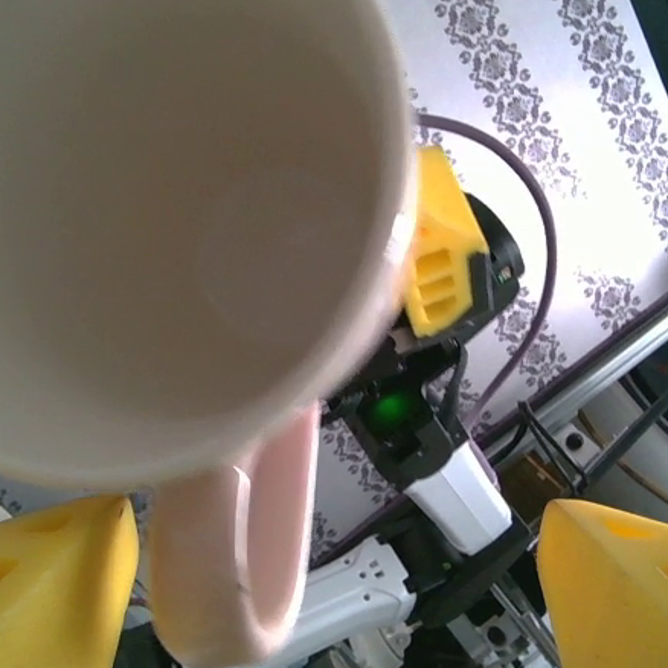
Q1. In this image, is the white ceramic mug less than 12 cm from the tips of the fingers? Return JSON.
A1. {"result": true}

